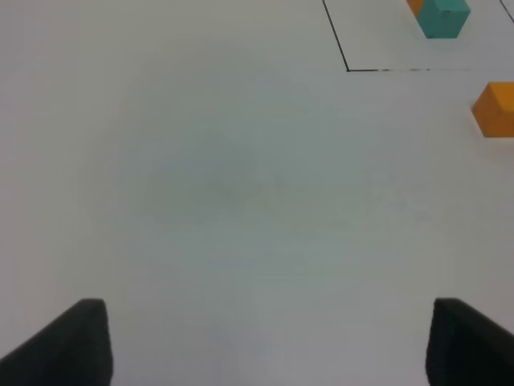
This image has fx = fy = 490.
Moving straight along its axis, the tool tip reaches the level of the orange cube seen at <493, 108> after 14.7 in.
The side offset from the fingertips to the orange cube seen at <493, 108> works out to 8.9 in to the right.
